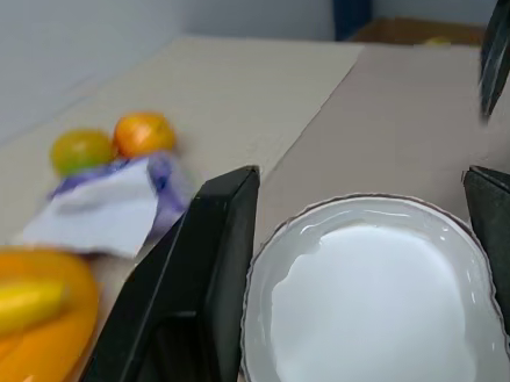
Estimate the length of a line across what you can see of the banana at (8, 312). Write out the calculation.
Real size ≈ 3.4 cm
Endpoints: (5, 282), (10, 332)
Size in pixels = sqrt((10 - 5)^2 + (332 - 282)^2) = 50 px
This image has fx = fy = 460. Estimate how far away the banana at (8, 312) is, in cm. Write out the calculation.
Distance from the camera = focal length * real size / size in pixels = 460 * 3.4 / 50 = 31.3 cm
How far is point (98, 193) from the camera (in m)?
0.419
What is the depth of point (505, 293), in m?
0.084
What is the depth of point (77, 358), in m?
0.319
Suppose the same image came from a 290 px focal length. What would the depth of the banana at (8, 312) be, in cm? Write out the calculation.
Distance from the camera = focal length * real size / size in pixels = 290 * 3.4 / 50 = 19.7 cm
